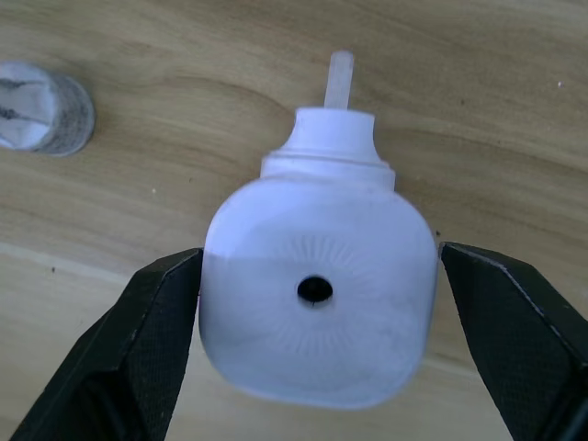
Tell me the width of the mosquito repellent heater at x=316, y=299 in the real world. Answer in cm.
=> 5.3 centimetres
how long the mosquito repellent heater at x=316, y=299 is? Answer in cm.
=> 9.6 centimetres
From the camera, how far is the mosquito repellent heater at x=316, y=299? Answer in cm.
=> 8.8 centimetres
